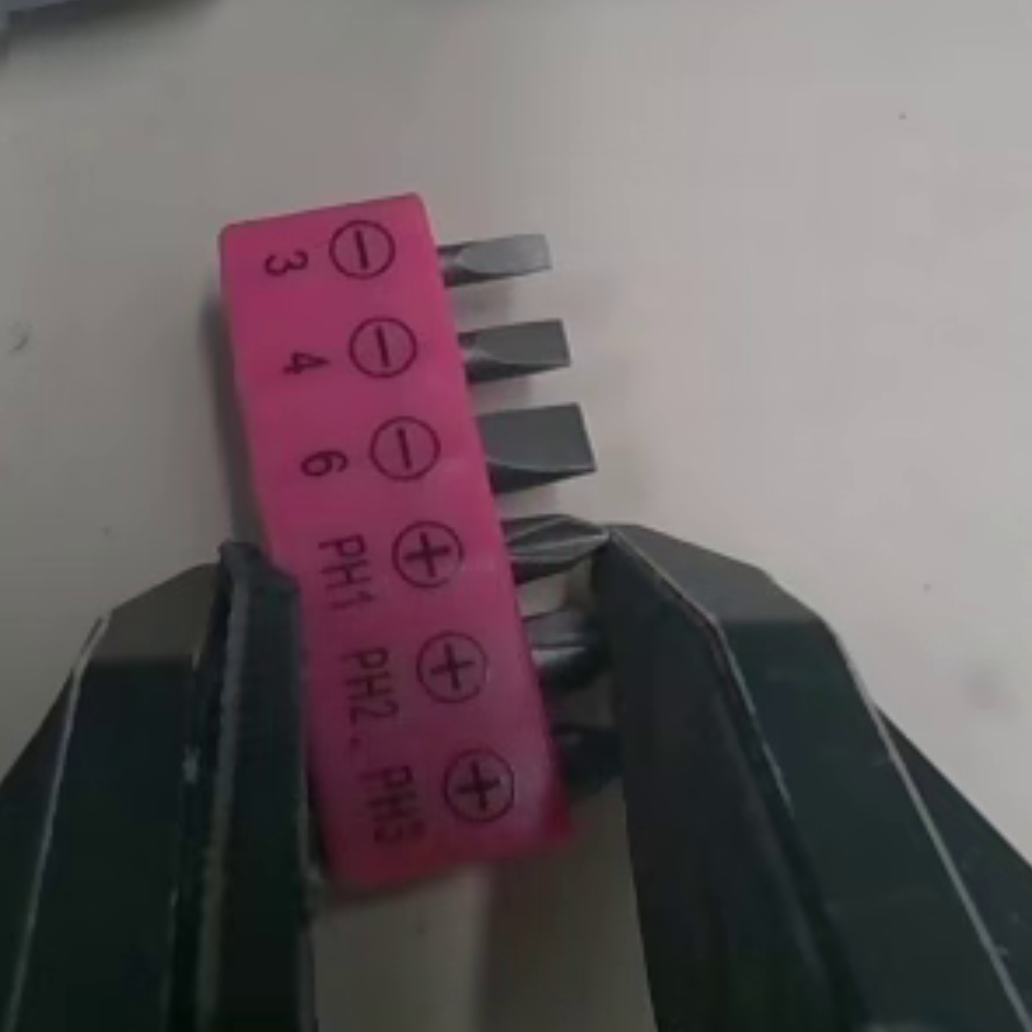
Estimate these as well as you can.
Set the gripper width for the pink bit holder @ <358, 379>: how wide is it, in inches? Around 0.6 inches across.
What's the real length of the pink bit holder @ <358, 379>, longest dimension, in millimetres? 46 millimetres, roughly.
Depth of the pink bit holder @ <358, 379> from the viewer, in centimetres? The pink bit holder @ <358, 379> sits about 9.3 centimetres away.
